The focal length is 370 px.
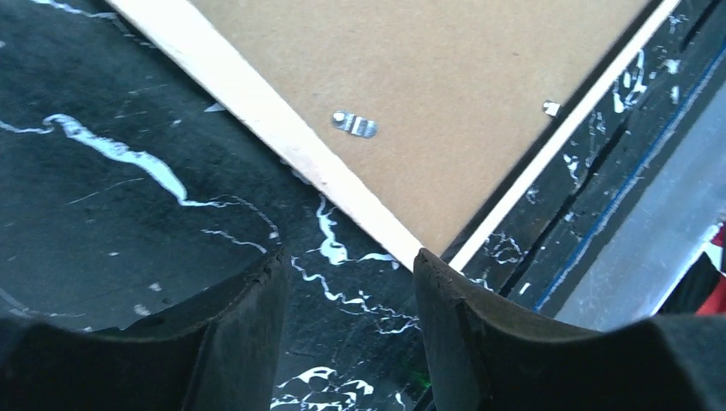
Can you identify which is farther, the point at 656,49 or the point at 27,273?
the point at 656,49

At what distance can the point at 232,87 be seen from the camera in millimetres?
119

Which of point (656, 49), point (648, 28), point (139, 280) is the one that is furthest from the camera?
point (656, 49)

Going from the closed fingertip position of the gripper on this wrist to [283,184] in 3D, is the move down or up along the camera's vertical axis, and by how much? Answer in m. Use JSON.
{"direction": "up", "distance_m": 0.029}

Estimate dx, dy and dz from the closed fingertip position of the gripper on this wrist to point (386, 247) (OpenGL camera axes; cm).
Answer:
(1.8, -0.2, -3.9)

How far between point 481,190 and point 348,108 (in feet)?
0.370

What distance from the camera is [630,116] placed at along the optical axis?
324 millimetres

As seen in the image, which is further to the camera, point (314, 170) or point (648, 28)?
point (648, 28)

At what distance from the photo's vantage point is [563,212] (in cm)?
33.3

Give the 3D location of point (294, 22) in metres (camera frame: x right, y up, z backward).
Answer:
(-0.022, 0.066, -0.130)

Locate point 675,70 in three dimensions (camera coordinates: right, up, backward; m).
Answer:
(0.294, 0.127, -0.336)

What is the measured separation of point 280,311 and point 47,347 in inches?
3.87

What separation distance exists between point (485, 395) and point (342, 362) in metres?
0.189

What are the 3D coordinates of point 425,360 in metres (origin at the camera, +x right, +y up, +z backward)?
(0.056, -0.123, -0.300)

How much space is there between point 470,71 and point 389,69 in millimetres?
51

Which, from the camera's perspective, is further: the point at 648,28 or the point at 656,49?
the point at 656,49

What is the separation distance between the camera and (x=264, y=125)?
0.129 m

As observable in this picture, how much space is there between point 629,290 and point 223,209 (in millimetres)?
632

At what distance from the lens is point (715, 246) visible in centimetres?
83.2

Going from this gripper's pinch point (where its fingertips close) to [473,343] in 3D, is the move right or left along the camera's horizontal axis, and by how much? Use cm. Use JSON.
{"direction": "right", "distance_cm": 2.7}

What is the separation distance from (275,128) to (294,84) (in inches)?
0.80

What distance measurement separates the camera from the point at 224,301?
0.089 m

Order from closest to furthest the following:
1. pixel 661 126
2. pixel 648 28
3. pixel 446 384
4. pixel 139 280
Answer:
pixel 446 384
pixel 139 280
pixel 648 28
pixel 661 126

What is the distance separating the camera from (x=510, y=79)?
0.664 feet

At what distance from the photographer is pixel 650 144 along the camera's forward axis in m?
0.373

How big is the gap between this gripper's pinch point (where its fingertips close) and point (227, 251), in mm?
56

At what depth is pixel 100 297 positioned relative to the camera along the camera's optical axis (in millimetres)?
142
